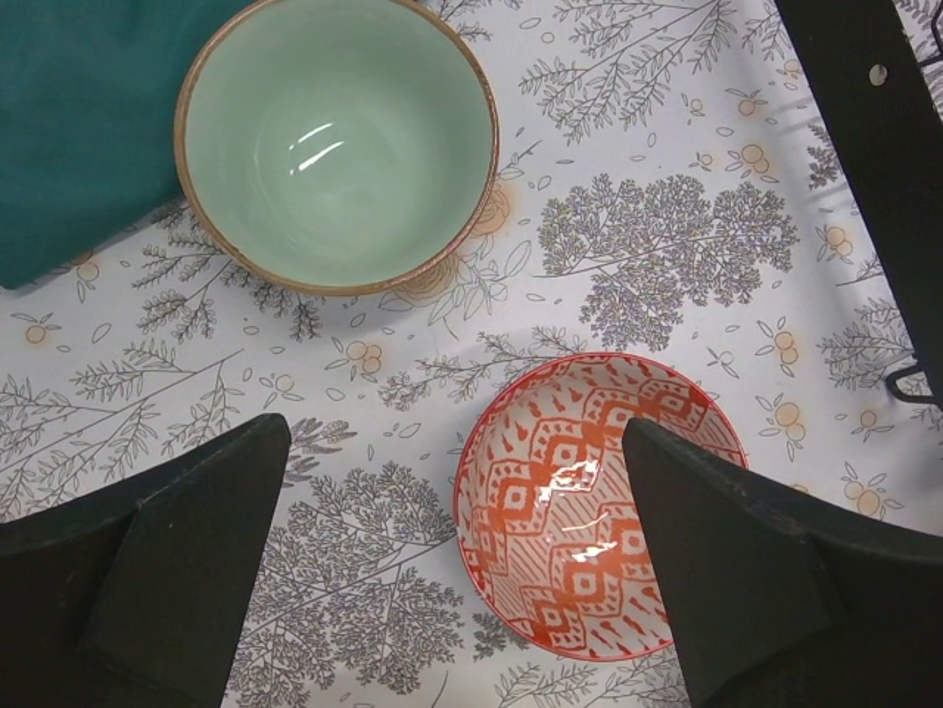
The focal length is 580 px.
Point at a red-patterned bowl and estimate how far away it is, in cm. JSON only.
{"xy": [591, 502], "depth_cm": 26.7}
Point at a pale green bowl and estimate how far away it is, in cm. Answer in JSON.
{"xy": [338, 140], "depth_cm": 25.0}
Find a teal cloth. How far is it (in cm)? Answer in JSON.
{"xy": [74, 133], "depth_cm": 23.7}
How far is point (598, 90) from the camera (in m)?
0.287
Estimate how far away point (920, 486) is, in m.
0.287
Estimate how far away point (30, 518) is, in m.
0.083
